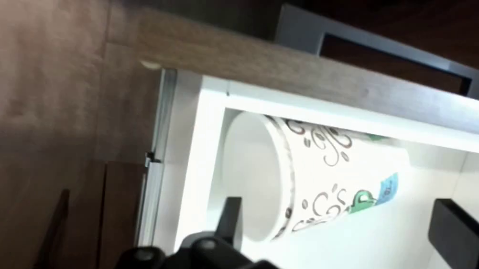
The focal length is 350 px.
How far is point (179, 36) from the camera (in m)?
0.133
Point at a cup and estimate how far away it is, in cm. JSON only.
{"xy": [310, 172], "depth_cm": 20.7}
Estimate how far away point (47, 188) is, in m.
0.615
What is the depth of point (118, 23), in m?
0.810
